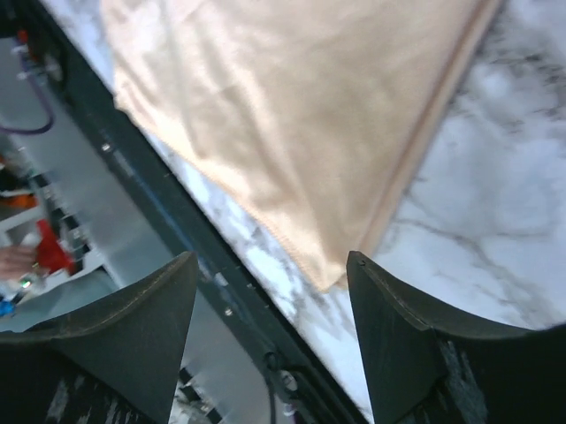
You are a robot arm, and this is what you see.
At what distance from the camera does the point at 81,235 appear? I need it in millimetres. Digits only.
789
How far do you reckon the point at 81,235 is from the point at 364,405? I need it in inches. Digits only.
28.9
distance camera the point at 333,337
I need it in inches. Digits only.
11.0
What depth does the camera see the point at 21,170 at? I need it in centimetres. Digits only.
178.5
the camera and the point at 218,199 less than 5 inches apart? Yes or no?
No
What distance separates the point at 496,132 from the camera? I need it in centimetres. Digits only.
12.9
